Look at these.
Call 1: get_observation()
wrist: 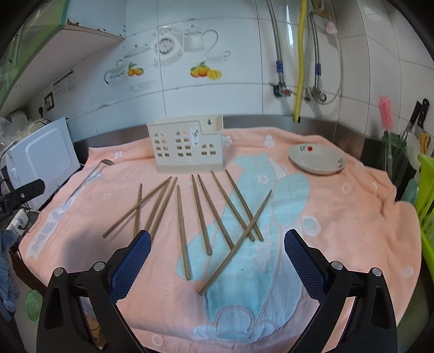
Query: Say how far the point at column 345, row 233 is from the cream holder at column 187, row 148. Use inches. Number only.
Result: 15.4
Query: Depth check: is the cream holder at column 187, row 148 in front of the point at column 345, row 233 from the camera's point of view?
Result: no
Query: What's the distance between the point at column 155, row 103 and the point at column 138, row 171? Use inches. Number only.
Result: 9.6
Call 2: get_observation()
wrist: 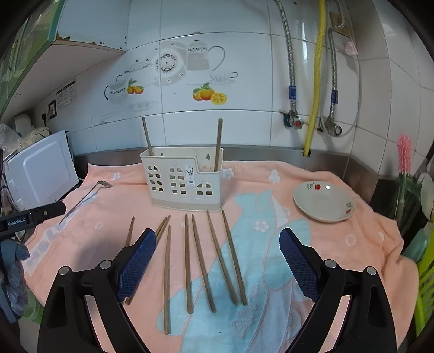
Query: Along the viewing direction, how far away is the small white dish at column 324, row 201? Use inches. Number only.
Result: 15.8
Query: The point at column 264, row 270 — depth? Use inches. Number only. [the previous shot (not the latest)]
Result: 8.1
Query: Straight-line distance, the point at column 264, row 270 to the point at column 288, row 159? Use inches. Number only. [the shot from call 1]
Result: 14.4
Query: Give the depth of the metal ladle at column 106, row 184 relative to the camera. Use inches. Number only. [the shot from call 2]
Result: 19.1
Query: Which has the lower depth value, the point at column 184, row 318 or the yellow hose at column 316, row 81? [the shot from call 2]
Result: point at column 184, row 318
